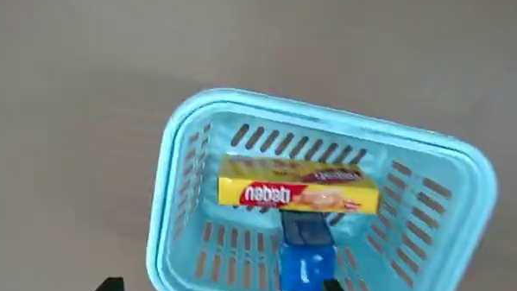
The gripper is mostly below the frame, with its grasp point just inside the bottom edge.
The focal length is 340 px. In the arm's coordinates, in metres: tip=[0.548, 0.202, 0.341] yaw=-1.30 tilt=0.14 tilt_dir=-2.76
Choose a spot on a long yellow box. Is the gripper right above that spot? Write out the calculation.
Long yellow box: at (286, 184)
Spot straight below the gripper: (236, 147)
Error right in the picture ≈ 0.062 m
Error up in the picture ≈ -0.029 m
Picture right, in the arm's axes = (cos(yaw), sin(yaw)) = (cos(-1.30), sin(-1.30)) = (0.267, -0.964)
Picture up, in the arm's axes = (-sin(yaw), cos(yaw)) = (0.964, 0.267)
Move = error right · picture right + error up · picture up = 0.062 · (0.267, -0.964) + (-0.029) · (0.964, 0.267) = (-0.011, -0.068) m
Goal = tip + move = (0.548, 0.202) + (-0.011, -0.068) = (0.537, 0.134) m
Distance to move = √((-0.011)² + (-0.068)²) = 0.069 m
Lined up (within 0.02 m)? 0.069 ≥ 0.02, so no
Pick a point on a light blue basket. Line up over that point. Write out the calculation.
Light blue basket: at (405, 256)
Spot straight below the gripper: (236, 147)
Error right in the picture ≈ 0.208 m
Error up in the picture ≈ -0.117 m
Picture right, in the arm's axes = (cos(yaw), sin(yaw)) = (cos(-1.30), sin(-1.30)) = (0.267, -0.964)
Picture up, in the arm's axes = (-sin(yaw), cos(yaw)) = (0.964, 0.267)
Move = error right · picture right + error up · picture up = 0.208 · (0.267, -0.964) + (-0.117) · (0.964, 0.267) = (-0.057, -0.232) m
Goal = tip + move = (0.548, 0.202) + (-0.057, -0.232) = (0.491, -0.030) m
Distance to move = √((-0.057)² + (-0.232)²) = 0.239 m
Lined up before moving (within 0.02 m)? 0.239 ≥ 0.02, so no
